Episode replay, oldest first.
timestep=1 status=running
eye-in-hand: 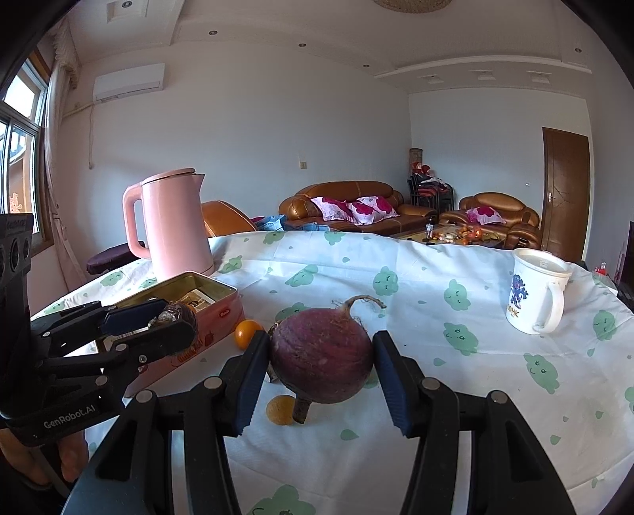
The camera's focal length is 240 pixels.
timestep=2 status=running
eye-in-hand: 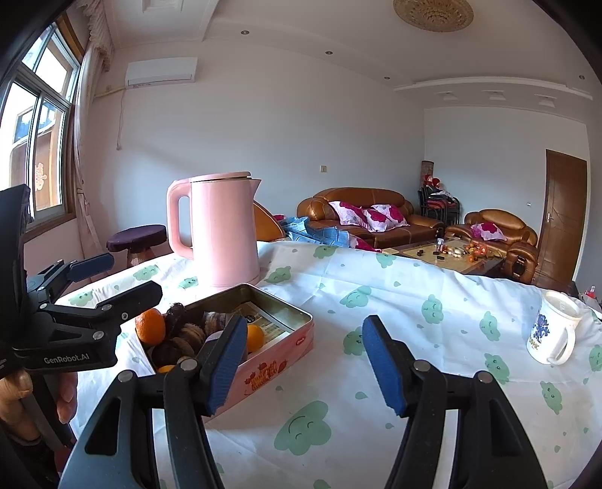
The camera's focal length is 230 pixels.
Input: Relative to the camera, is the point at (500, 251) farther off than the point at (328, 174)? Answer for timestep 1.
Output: nope
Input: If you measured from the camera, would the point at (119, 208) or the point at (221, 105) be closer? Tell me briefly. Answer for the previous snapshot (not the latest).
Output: The point at (119, 208), it seems.
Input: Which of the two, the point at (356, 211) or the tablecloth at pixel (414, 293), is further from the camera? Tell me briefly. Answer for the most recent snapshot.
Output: It would be the point at (356, 211).
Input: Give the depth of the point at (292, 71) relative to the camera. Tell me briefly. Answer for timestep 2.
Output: About 2.26 m.
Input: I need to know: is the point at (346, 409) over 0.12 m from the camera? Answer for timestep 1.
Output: yep
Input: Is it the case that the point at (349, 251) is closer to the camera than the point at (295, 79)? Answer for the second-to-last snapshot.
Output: yep
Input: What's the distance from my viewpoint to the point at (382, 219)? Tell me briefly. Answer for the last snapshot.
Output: Looks like 2.71 m.
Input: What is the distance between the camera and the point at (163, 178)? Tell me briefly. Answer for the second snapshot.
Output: It's 1.99 m away.
